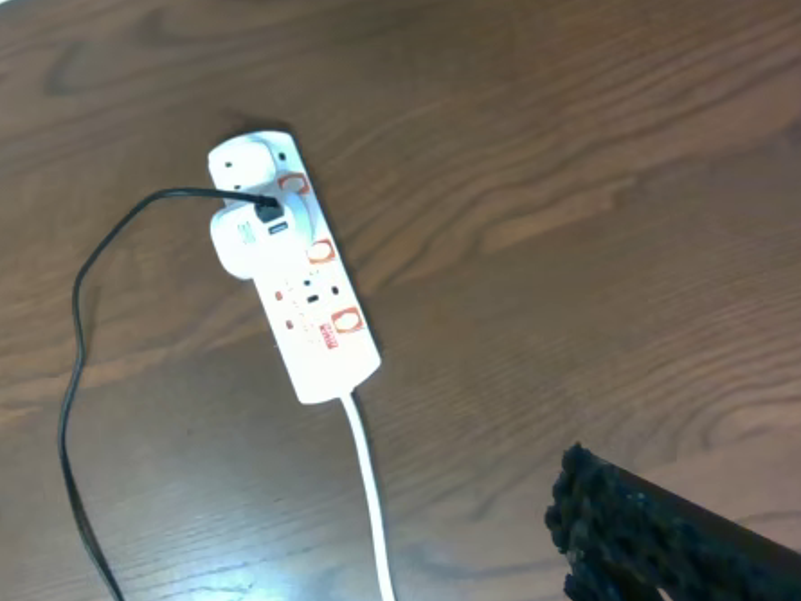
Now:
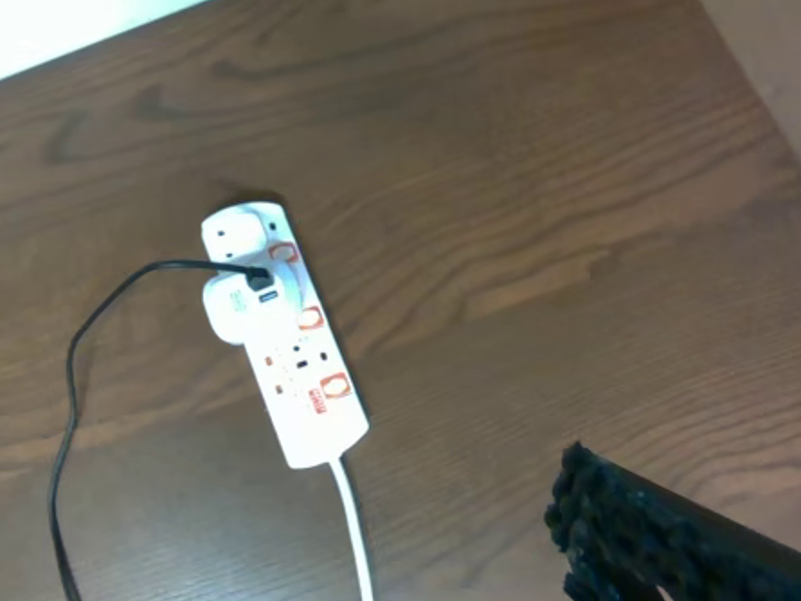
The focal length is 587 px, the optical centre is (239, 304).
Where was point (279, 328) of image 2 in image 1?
[290, 261]
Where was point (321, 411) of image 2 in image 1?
[332, 346]
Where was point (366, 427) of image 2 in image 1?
[378, 362]
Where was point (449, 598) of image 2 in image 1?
[459, 530]
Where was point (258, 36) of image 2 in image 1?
out of view
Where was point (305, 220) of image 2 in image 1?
[316, 149]
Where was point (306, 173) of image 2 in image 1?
[318, 100]
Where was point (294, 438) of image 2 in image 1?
[305, 373]
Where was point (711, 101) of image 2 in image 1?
[757, 13]
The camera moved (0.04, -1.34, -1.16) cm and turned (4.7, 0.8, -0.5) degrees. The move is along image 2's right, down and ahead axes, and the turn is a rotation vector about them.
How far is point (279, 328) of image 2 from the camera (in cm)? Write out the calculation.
Match in image 1: (290, 261)
Lens distortion: small
With the camera's turn undone = (290, 261) rotated by (-4.7, -0.8, 0.5) degrees = (282, 310)
Shift in y = 310 - 328 = -18 px
Pixels from centre = 310 - 304 = 6 px
Depth = (focal length * move down - pixels from centre * move ahead) / shift = (587 * (-1.34) - 6 * (-1.16)) / (-18) = (-786.58 - (-6.96)) / (-18) = -779.62 / (-18) = 43.3 cm
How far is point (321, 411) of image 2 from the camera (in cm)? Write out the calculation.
Match in image 1: (332, 346)
Lens distortion: small
With the camera's turn undone = (332, 346) rotated by (-4.7, -0.8, 0.5) degrees = (324, 395)
Shift in y = 395 - 411 = -16 px
Pixels from centre = 395 - 304 = 91 px
Depth = (focal length * move down - pixels from centre * move ahead) / shift = (587 * (-1.34) - 91 * (-1.16)) / (-16) = (-786.58 - (-105.56)) / (-16) = -681.02 / (-16) = 42.6 cm
